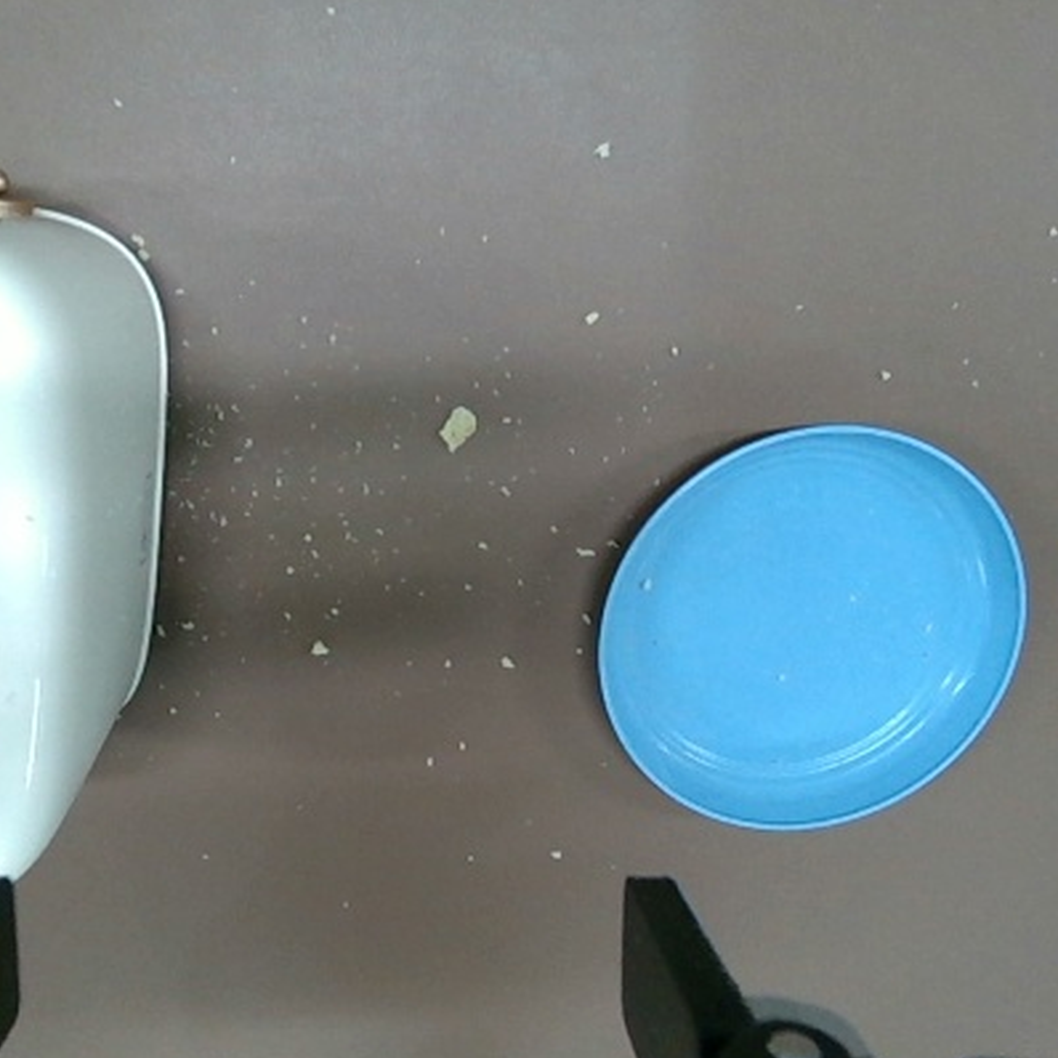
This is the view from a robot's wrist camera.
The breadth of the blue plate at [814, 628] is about 7.8 inches.
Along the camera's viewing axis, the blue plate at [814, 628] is 19.2 inches out.
